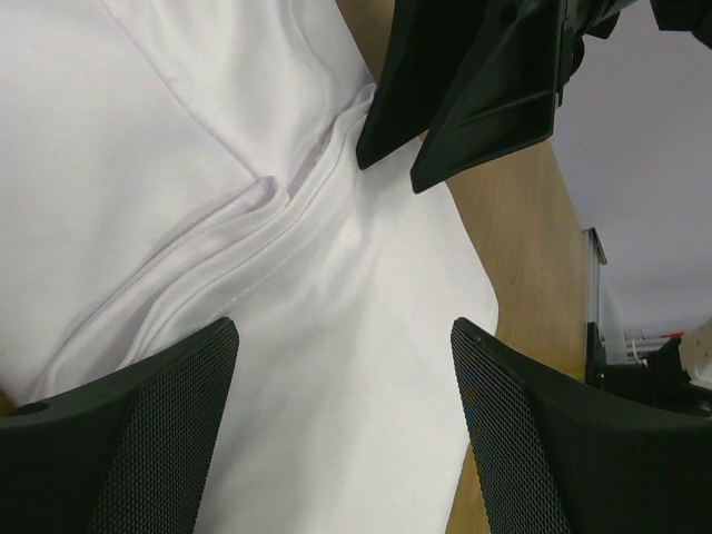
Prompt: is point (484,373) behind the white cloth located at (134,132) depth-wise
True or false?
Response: false

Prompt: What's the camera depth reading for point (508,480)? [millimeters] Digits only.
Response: 91

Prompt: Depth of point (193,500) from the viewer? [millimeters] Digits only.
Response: 110

